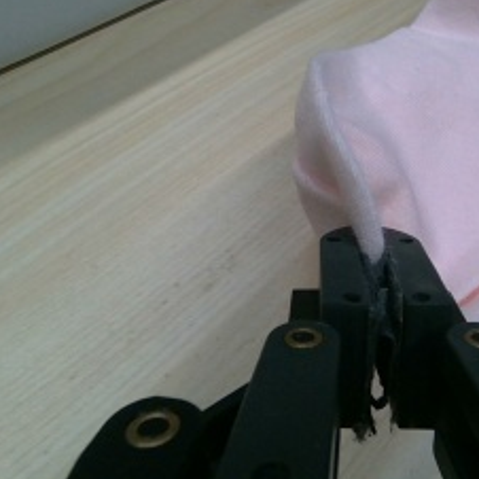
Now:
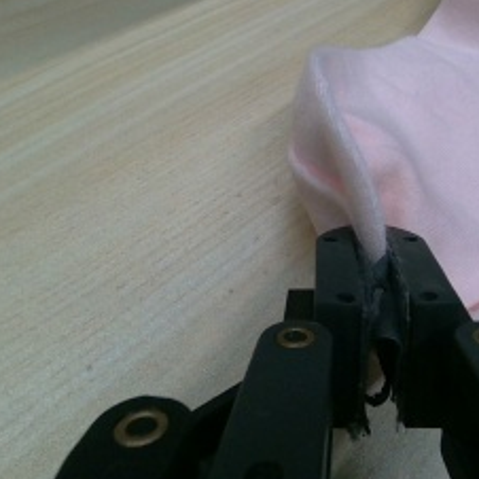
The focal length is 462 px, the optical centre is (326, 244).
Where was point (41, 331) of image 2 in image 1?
[5, 421]
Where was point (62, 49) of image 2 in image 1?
[22, 149]
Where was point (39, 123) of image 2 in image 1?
[2, 225]
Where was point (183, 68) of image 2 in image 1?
[130, 161]
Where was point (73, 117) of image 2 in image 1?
[32, 217]
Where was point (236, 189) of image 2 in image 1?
[174, 278]
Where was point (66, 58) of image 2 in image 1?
[26, 157]
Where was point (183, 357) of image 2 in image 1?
hidden
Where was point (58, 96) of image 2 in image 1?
[18, 196]
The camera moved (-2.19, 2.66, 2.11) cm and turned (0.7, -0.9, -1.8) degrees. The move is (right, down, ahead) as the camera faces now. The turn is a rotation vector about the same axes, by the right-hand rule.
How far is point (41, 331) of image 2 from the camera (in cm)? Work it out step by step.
In image 1: (5, 421)
Lens distortion: small
With the camera's turn undone = (5, 421) rotated by (-0.7, 0.9, 1.8) degrees = (9, 416)
Parallax in y = 416 - 331 = 85 px
Pixels from centre = 416 - 244 = 172 px
Depth = (focal length * move down - pixels from centre * move ahead) / parallax = (462 * 2.66 - 172 * 2.11) / 85 = (1228.92 - 362.92) / 85 = 866 / 85 = 10.2 cm
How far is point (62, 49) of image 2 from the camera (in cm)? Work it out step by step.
In image 1: (22, 149)
Lens distortion: small
With the camera's turn undone = (22, 149) rotated by (-0.7, 0.9, 1.8) degrees = (36, 147)
Parallax in y = 147 - 49 = 98 px
Pixels from centre = 147 - 244 = -97 px
Depth = (focal length * move down - pixels from centre * move ahead) / parallax = (462 * 2.66 - (-97) * 2.11) / 98 = (1228.92 - (-204.67)) / 98 = 1433.59 / 98 = 14.6 cm
